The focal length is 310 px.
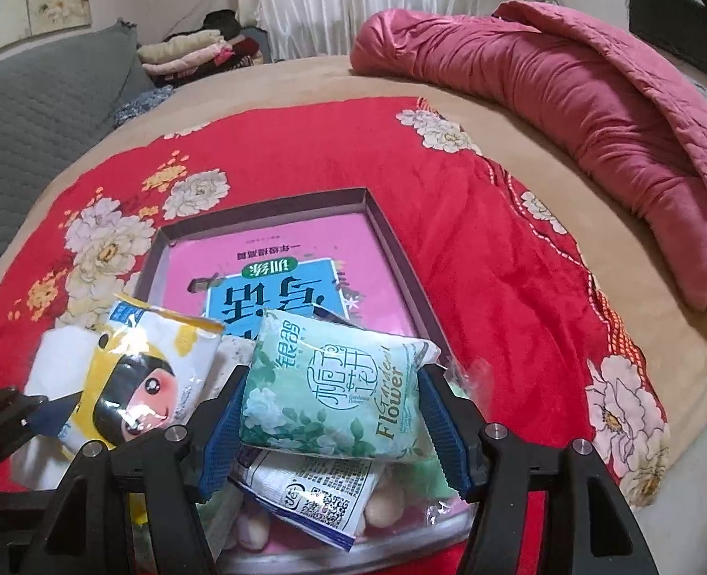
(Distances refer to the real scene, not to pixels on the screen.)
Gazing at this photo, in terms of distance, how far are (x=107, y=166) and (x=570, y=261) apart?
861mm

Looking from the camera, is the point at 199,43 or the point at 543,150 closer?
the point at 543,150

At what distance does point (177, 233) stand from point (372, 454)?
0.953ft

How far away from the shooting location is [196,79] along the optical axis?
133.8 cm

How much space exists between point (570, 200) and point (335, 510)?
0.465 m

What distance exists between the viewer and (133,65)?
1.034 meters

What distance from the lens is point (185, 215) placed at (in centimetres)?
36.0

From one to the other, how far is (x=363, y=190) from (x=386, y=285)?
0.364 feet

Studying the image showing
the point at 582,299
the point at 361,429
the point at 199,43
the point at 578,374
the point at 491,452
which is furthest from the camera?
the point at 199,43

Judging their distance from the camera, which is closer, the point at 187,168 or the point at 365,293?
the point at 365,293

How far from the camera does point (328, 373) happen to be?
10.6 cm

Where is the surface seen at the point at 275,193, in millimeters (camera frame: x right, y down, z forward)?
(-100, -120, 375)

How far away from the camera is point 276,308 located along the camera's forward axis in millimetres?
241

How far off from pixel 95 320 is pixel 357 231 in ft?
0.954

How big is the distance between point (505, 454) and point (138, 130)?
3.731ft

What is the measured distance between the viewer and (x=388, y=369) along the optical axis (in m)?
0.113

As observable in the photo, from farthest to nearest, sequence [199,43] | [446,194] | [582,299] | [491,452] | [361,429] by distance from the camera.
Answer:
[199,43] → [446,194] → [582,299] → [361,429] → [491,452]

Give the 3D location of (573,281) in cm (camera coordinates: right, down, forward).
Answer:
(22.2, -0.6, 25.4)

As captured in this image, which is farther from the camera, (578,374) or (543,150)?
(543,150)

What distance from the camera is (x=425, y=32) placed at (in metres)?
0.699

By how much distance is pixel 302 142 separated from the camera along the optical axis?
46.7 cm

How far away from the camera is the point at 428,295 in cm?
24.2

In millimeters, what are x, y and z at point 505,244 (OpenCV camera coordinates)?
(151, -43, 279)
